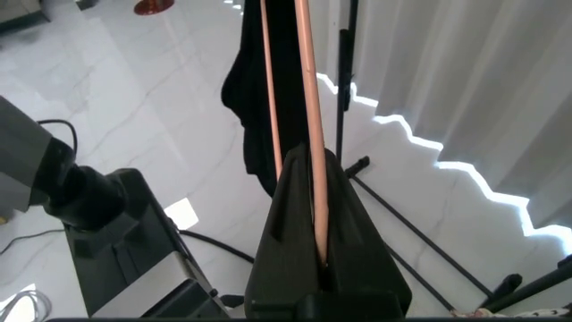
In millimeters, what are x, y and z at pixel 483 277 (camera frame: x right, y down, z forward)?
(732, 428, 1048)

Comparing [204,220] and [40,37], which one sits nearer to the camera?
[204,220]

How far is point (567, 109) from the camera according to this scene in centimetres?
87.4

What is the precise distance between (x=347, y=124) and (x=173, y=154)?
3.164ft

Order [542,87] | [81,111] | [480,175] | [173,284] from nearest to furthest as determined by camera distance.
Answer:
1. [173,284]
2. [542,87]
3. [480,175]
4. [81,111]

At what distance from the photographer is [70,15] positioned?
289.1 centimetres

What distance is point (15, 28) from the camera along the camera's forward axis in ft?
9.328

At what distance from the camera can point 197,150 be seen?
159.0 centimetres

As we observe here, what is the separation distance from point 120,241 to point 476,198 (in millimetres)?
1338

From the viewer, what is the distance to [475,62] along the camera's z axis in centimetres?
105.0

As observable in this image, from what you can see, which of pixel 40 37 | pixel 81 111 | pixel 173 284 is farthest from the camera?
pixel 40 37

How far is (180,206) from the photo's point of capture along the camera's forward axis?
138.0 centimetres

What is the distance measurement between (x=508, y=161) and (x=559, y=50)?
0.431m

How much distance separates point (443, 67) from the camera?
1145mm

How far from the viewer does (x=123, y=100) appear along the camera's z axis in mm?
1932

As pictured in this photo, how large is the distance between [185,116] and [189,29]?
41.34 inches

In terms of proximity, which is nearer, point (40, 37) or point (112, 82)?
point (112, 82)

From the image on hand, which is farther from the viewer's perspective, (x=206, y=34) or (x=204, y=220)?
(x=206, y=34)

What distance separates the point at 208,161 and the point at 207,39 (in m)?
1.218

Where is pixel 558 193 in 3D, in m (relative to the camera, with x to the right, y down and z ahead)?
(0.977, 0.115, 1.013)

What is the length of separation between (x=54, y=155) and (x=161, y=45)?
2272 mm

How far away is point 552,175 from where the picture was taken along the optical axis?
1.025 m

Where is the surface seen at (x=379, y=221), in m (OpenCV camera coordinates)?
(0.405, 0.256, 1.229)
